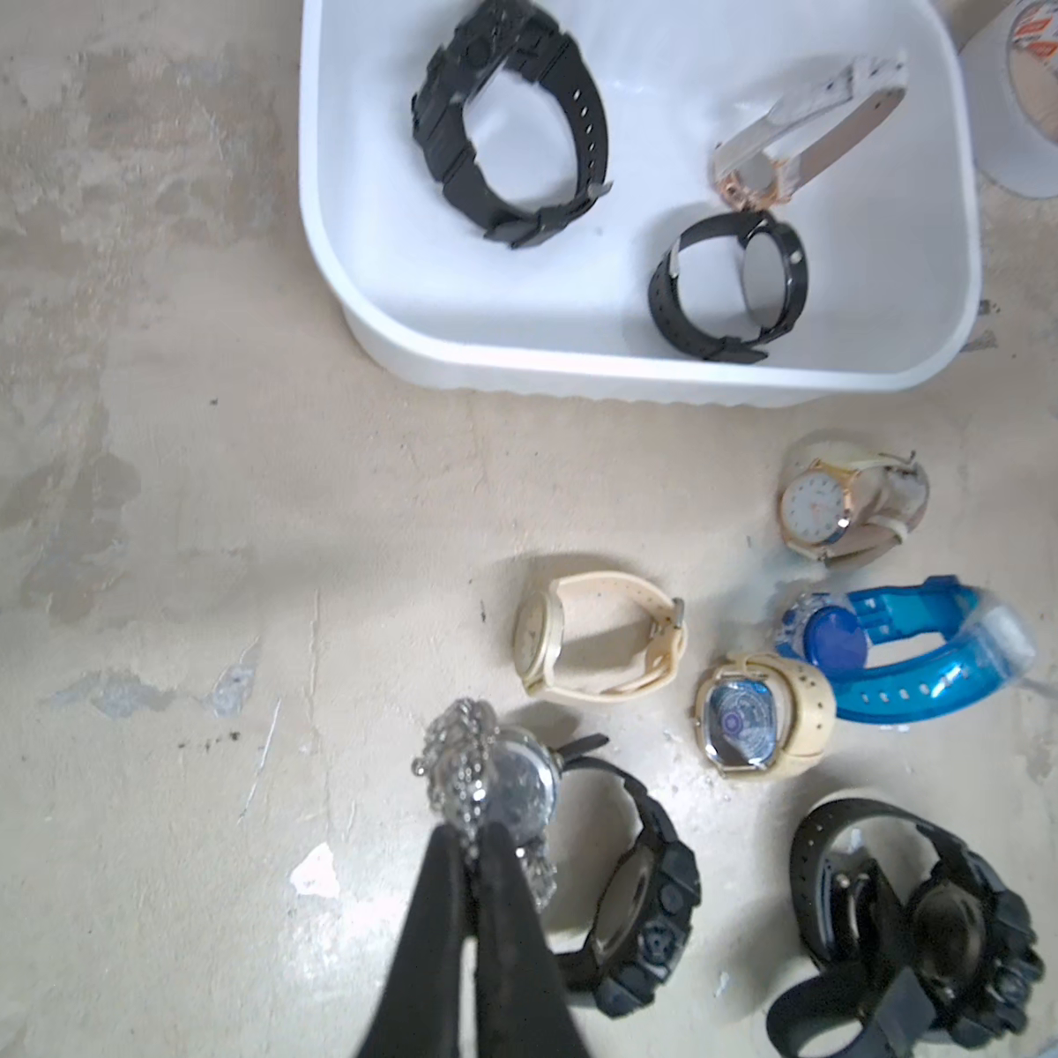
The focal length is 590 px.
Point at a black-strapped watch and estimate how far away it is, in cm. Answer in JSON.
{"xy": [510, 34], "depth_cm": 21.2}
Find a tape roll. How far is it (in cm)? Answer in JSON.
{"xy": [1044, 148], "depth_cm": 28.9}
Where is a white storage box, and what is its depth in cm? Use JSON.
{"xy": [468, 314], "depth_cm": 24.2}
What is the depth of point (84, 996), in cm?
19.6
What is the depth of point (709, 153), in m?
0.271
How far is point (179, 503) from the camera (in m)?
0.218
